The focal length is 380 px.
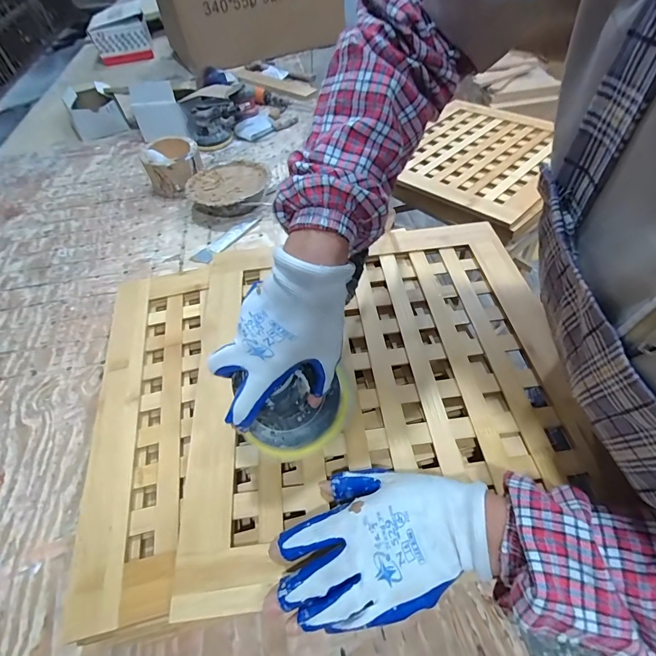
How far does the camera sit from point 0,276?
697 millimetres

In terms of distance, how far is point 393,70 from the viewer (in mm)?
272

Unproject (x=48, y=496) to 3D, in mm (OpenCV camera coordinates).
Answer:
(-330, 199, 450)

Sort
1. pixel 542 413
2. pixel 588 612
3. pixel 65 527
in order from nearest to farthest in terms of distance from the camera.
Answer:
pixel 588 612 < pixel 542 413 < pixel 65 527

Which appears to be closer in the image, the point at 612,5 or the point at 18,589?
the point at 612,5

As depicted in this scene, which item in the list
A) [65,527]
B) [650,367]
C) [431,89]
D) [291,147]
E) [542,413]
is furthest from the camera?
[291,147]

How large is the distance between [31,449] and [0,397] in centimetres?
11.0

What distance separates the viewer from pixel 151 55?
1500 mm

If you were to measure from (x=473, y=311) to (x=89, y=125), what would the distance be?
112.7cm

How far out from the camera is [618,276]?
190 millimetres

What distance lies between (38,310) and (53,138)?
0.691m

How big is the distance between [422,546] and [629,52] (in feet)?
1.012

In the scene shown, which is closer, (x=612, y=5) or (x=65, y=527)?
(x=612, y=5)

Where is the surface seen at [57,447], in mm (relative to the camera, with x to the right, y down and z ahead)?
(-346, 154, 488)

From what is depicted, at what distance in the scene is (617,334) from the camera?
19.1 centimetres

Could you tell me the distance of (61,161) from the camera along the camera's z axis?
980 mm

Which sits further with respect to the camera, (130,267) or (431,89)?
(130,267)

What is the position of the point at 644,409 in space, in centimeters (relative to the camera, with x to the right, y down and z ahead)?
(15.5, 4.0, 18.7)

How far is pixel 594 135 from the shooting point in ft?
0.638

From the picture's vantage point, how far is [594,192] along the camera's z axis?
0.658 feet

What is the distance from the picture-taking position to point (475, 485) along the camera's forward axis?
0.964 feet

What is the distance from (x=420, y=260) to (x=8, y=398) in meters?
0.609

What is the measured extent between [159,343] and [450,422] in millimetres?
358
